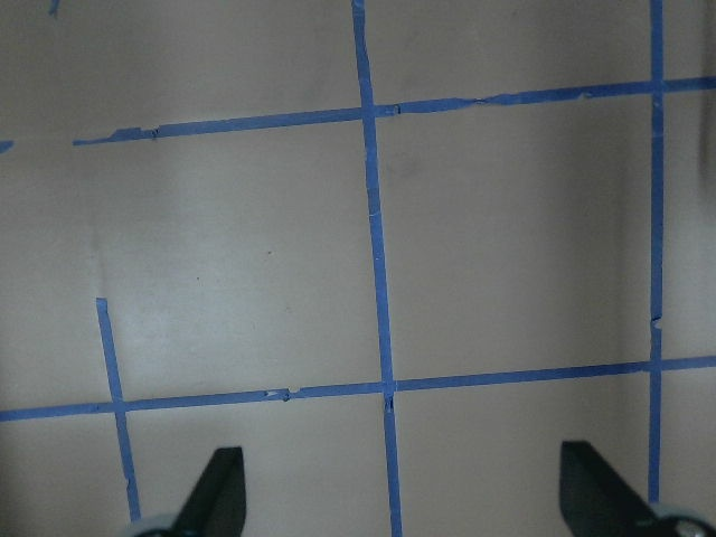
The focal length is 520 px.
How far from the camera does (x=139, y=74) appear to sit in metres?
0.42

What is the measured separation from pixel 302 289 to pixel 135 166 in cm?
17.3

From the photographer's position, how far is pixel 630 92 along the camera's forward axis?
0.42 meters

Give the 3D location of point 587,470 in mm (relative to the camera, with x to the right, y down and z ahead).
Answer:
(57, 50, 128)

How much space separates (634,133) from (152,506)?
0.54 meters

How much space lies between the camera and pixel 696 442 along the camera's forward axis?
46.7 centimetres

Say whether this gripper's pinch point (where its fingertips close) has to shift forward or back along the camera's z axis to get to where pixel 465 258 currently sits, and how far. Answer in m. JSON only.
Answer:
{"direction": "forward", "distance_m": 0.284}

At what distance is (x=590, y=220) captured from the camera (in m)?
0.44

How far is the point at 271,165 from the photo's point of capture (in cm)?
43.4

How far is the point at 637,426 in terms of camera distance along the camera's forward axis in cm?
46.5

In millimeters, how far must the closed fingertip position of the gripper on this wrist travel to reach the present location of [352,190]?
304

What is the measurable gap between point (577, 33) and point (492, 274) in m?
0.21

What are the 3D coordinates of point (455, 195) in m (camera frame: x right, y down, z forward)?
(0.081, -0.063, 0.437)

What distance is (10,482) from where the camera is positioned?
47.8 cm

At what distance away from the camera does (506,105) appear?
426 mm

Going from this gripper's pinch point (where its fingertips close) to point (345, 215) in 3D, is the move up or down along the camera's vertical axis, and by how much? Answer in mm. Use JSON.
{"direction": "up", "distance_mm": 104}

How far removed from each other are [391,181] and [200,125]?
16.4cm

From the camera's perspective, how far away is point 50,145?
43.2cm

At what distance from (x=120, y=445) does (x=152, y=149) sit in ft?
0.88

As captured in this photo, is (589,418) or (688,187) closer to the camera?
(688,187)

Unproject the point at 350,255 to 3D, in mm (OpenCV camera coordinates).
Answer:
(-7, -12, 445)

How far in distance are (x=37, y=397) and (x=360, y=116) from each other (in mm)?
379

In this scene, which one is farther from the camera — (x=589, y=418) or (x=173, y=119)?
(x=589, y=418)

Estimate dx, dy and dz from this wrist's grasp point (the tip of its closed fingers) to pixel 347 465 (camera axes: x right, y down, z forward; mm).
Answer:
(-23, 121, 313)

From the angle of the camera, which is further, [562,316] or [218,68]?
[562,316]
